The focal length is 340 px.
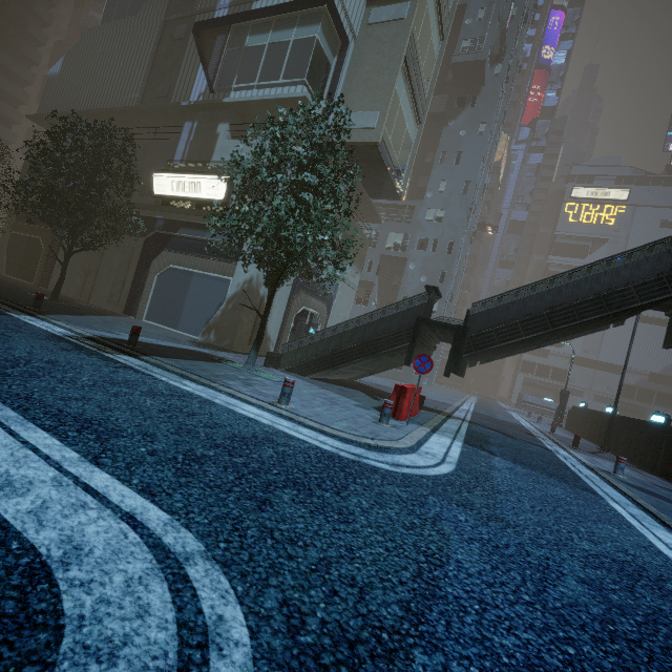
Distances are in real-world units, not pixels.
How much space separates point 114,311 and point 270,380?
14.2m

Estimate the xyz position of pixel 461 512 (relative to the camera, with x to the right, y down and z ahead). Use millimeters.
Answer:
(1486, 2095, 3979)

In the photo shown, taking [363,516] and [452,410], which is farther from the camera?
[452,410]

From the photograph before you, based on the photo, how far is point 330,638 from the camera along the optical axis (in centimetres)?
178

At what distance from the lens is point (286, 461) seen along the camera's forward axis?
4.07 metres

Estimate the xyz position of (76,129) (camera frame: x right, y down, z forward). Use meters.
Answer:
(-10.76, -8.54, 13.91)

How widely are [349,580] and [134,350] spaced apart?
823cm

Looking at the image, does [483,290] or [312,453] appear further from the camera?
[483,290]

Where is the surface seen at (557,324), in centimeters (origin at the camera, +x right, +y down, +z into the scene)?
(650, -32, 988)

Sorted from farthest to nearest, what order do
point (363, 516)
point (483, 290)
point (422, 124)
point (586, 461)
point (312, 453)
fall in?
point (483, 290) → point (422, 124) → point (586, 461) → point (312, 453) → point (363, 516)

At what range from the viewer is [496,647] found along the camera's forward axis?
6.71 ft

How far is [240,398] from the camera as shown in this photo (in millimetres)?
6707

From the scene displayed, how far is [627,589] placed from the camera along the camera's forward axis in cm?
323

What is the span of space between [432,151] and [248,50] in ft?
88.1

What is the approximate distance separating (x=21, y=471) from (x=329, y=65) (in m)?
21.8

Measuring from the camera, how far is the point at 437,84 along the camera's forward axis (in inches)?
1377

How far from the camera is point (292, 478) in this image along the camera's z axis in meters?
3.64

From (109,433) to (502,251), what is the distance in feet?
244

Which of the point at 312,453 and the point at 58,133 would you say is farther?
the point at 58,133

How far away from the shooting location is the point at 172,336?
1434 centimetres

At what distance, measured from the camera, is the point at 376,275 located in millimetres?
35500

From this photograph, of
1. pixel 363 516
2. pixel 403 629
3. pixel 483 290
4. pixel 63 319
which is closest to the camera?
pixel 403 629

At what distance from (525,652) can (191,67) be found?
25739 millimetres
